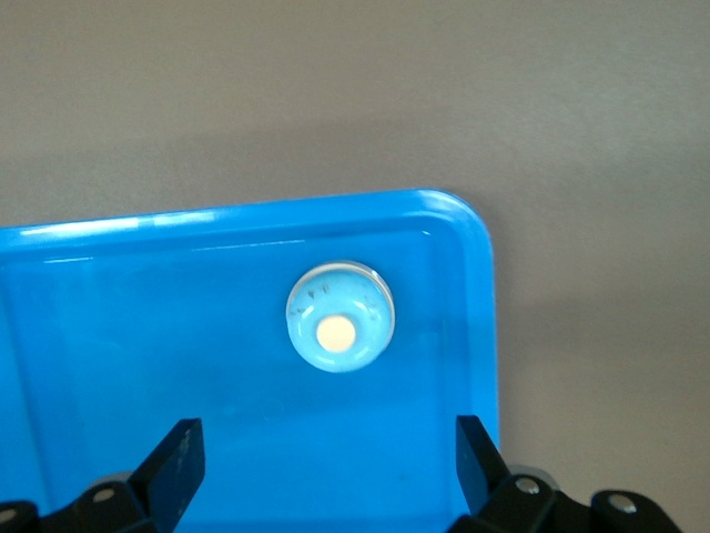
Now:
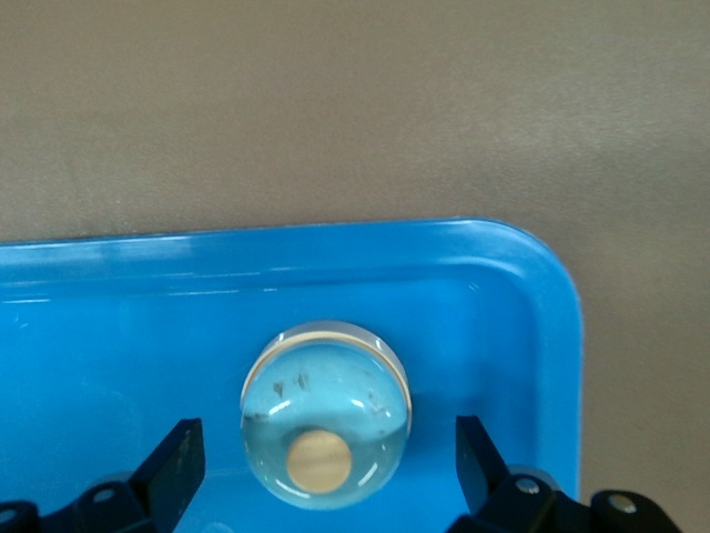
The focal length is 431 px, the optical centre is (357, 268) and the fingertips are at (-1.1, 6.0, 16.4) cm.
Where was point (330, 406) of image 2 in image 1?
[342, 302]
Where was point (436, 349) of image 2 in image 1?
[409, 279]
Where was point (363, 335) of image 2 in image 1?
[363, 267]
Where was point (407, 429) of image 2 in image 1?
[390, 330]
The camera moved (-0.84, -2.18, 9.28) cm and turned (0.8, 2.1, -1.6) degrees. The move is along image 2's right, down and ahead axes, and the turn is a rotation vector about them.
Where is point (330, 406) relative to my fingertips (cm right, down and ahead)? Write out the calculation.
In image 1: (342, 302)
Lens distortion: small
Corrected for the turn = (342, 302) rotated by (-0.8, -2.1, 1.6) degrees = (325, 307)
Shift in y = 307 - 406 = -99 px
Pixels from centre = 307 - 268 = 39 px
Depth = (focal length * move down - pixels from centre * move ahead) / shift = (431 * (-2.18) - 39 * 9.28) / (-99) = (-939.58 - 361.92) / (-99) = -1301.5 / (-99) = 13.1 cm
Right of the camera = (x - centre x) * depth / focal length = (330 - 357) * 13.1 / 431 = -0.8 cm
Down from the camera = (y - centre y) * depth / focal length = (406 - 268) * 13.1 / 431 = 4.2 cm
From the fingertips = (right, down, depth) - fingertips = (-0.8, 4.2, 13.1) - (-1.1, 6.0, 16.4) = (0.3, -1.8, -3.3) cm
Would the fingertips close on that exact spot? no
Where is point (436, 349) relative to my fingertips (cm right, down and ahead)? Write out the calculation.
In image 1: (409, 279)
Lens distortion: small
Corrected for the turn = (409, 279) rotated by (-0.8, -2.1, 1.6) degrees = (393, 286)
Shift in y = 286 - 349 = -63 px
Pixels from centre = 286 - 268 = 18 px
Depth = (focal length * move down - pixels from centre * move ahead) / shift = (431 * (-2.18) - 18 * 9.28) / (-63) = (-939.58 - 167.04) / (-63) = -1106.62 / (-63) = 17.6 cm
Right of the camera = (x - centre x) * depth / focal length = (436 - 357) * 17.6 / 431 = 3.2 cm
Down from the camera = (y - centre y) * depth / focal length = (349 - 268) * 17.6 / 431 = 3.3 cm
From the fingertips = (right, down, depth) - fingertips = (3.2, 3.3, 17.6) - (-1.1, 6.0, 16.4) = (4.3, -2.7, 1.2) cm
Would the fingertips close on that exact spot? no
